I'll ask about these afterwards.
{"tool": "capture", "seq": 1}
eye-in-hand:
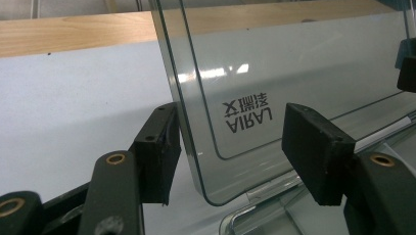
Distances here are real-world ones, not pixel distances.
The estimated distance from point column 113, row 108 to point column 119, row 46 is 7.7 cm.
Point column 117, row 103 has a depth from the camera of 16.1 cm.
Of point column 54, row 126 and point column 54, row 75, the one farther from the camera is point column 54, row 75.
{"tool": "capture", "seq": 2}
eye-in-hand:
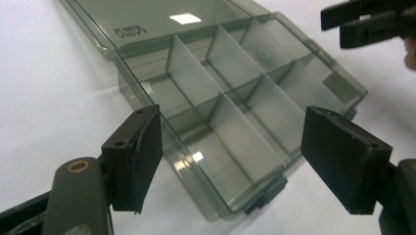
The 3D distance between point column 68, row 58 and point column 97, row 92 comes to 4.2 cm.
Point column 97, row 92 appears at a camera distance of 17.4 cm.
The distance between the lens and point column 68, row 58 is 18.2 cm.
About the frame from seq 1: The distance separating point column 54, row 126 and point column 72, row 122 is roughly 1.0 cm.
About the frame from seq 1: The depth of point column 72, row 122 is 14.5 cm.
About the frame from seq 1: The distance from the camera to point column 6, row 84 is 15.8 cm.
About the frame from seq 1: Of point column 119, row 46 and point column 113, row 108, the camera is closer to point column 113, row 108.
